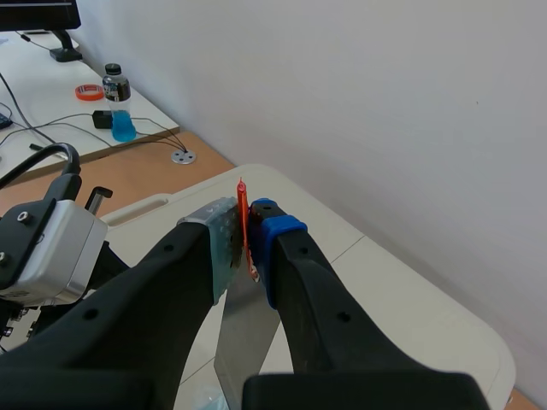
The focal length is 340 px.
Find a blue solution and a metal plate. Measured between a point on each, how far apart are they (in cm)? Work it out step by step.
Blue solution: at (124, 132), depth ≈ 100.8 cm
Metal plate: at (179, 157), depth ≈ 100.9 cm
Difference across the image ≈ 18.6 cm
Depth difference = 100.9 − 100.8 = 0.1 cm
Total distance = √(difference across the image² + depth difference²) = √(18.6² + 0.1²) = 18.6 cm
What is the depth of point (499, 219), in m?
0.546
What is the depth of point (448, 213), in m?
0.605
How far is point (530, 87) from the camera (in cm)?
45.0
